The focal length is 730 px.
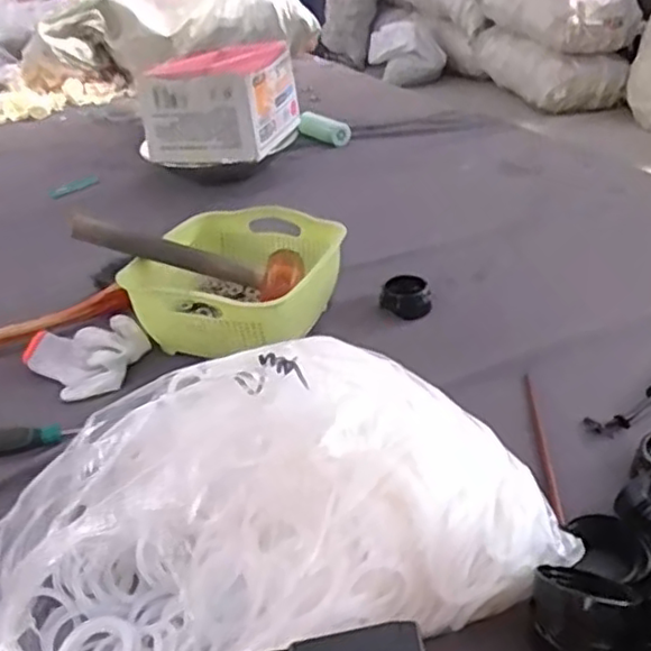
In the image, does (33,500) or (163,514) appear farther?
(33,500)

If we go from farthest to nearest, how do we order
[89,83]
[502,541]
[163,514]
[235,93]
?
[89,83]
[235,93]
[502,541]
[163,514]

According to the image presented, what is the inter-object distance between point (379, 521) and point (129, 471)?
6.69 inches

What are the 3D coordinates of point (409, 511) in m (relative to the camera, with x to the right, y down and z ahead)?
(0.052, 0.116, 0.454)

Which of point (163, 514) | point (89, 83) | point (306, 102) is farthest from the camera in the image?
point (89, 83)

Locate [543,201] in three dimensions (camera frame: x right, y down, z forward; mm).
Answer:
(359, -204, 1220)

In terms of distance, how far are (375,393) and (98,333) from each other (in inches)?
20.18

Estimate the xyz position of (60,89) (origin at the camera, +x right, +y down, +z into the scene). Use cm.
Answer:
(-90.7, -80.7, 246.9)

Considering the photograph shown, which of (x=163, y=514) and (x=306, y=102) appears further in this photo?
(x=306, y=102)

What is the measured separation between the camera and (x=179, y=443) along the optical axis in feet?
1.57

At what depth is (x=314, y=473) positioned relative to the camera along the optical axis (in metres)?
0.44

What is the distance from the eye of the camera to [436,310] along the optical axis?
37.06 inches

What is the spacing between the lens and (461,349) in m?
0.85

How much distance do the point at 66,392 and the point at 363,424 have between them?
51.0 centimetres

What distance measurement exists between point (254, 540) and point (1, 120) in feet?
7.37

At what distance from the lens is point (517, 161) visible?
1391 mm

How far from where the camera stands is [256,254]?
103.3 cm

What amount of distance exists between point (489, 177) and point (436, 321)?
1.692 ft

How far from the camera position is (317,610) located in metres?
0.45

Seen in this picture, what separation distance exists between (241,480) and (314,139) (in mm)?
1272

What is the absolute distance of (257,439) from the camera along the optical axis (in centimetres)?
45.7

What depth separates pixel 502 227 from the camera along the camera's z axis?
45.43 inches

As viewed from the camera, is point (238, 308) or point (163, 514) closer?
point (163, 514)
